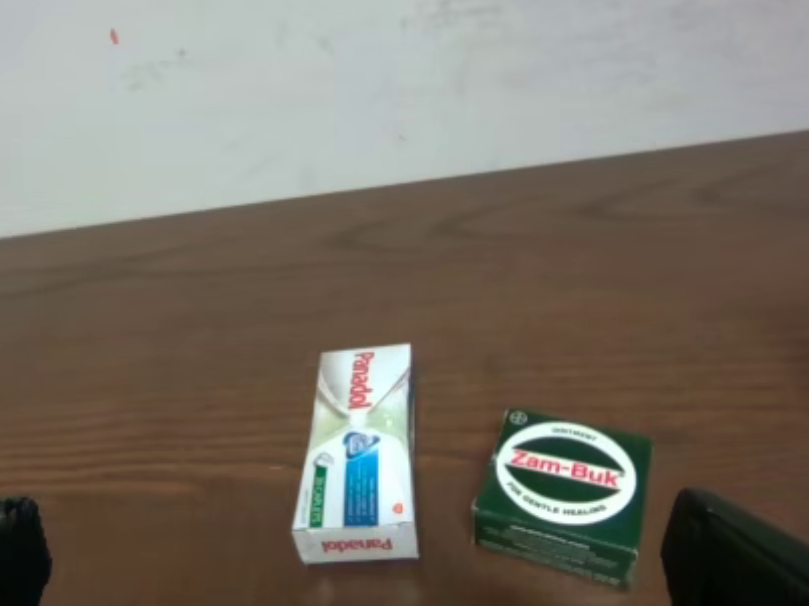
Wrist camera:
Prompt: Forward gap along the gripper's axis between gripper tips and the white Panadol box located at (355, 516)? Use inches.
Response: 5.1 inches

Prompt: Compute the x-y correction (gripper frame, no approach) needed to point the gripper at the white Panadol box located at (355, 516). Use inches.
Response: right: 0.3 inches, down: 5.0 inches

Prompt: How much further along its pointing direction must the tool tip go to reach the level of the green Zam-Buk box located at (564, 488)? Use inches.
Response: 5.2 inches

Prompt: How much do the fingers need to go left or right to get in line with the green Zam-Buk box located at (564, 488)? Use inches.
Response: right: 3.6 inches

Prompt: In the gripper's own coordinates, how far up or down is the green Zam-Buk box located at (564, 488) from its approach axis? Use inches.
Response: down: 4.5 inches

